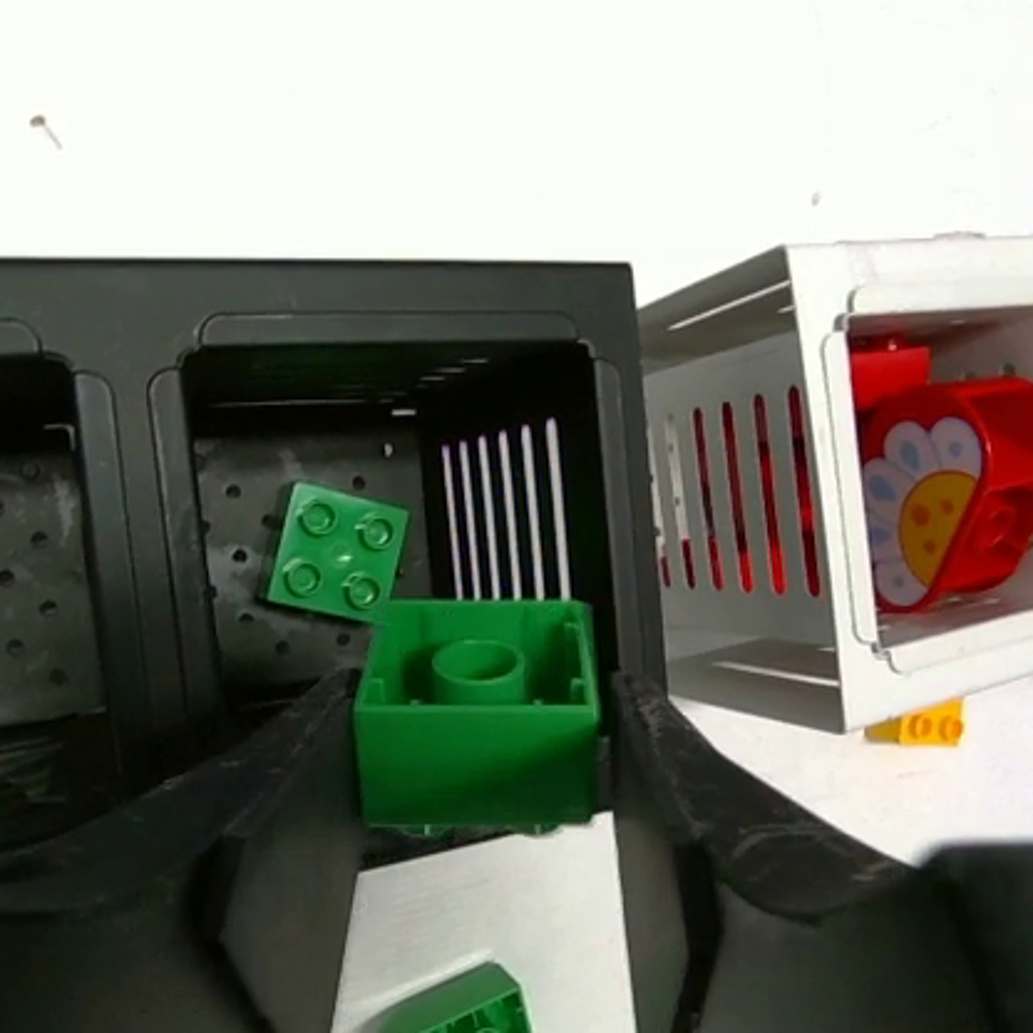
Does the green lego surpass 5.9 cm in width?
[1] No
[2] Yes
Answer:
[1]
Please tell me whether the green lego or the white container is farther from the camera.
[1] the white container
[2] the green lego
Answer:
[1]
